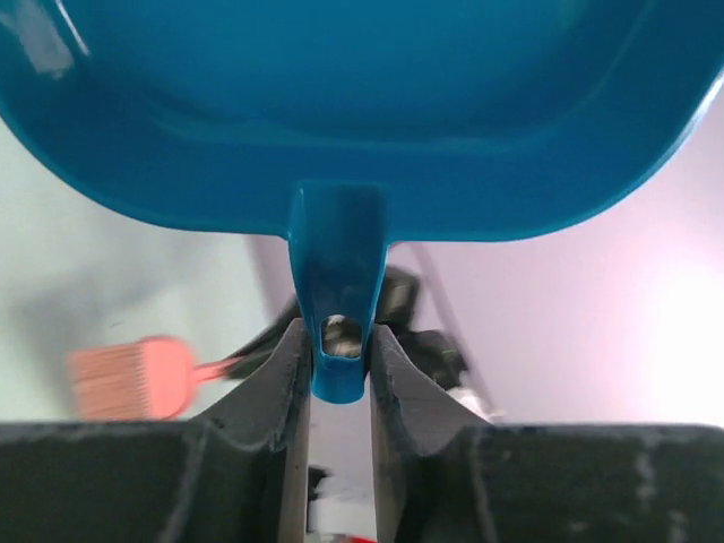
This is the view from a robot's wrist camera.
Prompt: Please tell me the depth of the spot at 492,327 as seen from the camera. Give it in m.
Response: 0.860 m.

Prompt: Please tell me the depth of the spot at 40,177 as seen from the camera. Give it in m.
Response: 0.504 m.

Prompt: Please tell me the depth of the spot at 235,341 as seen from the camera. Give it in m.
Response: 0.805 m.

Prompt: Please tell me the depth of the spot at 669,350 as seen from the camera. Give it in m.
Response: 0.788 m.

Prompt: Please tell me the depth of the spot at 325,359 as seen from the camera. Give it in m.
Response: 0.124 m.

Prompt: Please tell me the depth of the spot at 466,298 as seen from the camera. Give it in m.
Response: 0.865 m.

